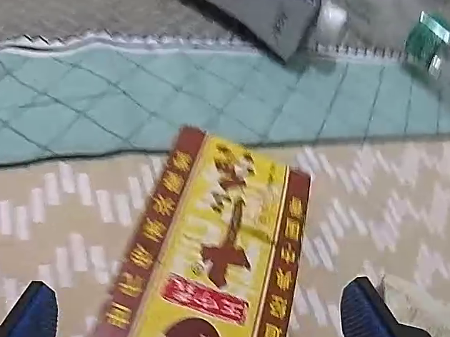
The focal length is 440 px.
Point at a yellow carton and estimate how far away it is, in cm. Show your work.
Pixel: (196, 305)
Opposite edges: (118, 272), (287, 324)
Apparent size = sqrt((287 - 118)^2 + (324 - 272)^2) = 177 px
Actual size: about 6.2 cm
Distance from the camera = focal length * actual size / apparent size = 440 * 6.2 / 177 = 15.4 cm
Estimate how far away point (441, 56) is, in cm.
29.6
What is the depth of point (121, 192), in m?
0.190
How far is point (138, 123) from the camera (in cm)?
21.8
